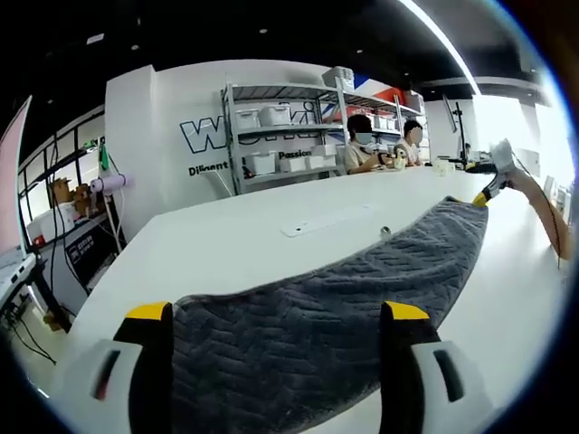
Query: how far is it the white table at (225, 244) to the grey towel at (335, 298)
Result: 272 millimetres
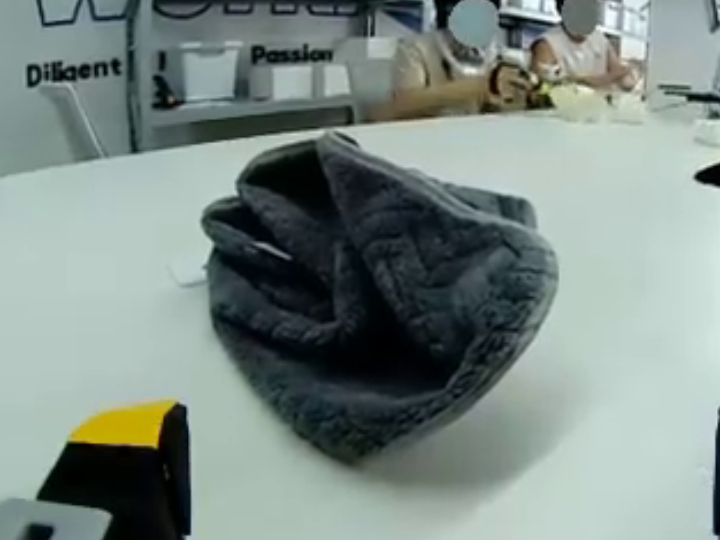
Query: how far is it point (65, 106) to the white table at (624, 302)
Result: 2399 millimetres
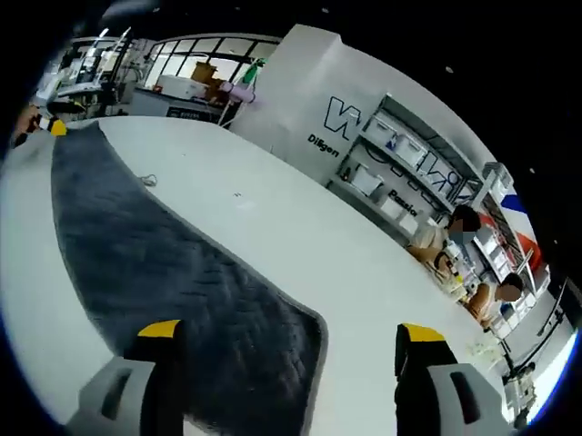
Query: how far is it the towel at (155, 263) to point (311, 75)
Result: 3070 millimetres
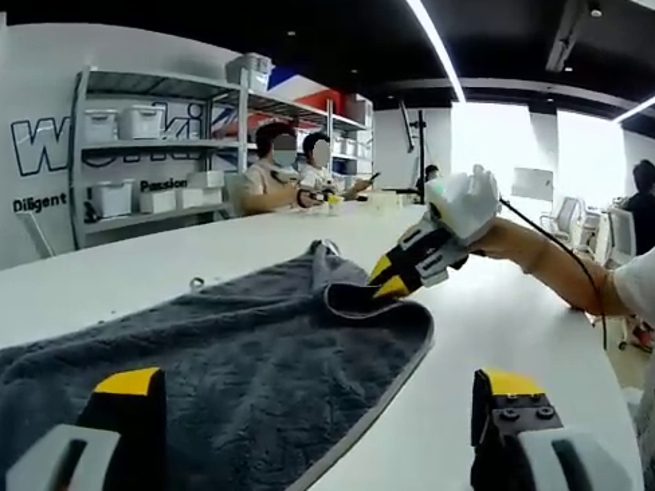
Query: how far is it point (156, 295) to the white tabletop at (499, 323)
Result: 507 millimetres
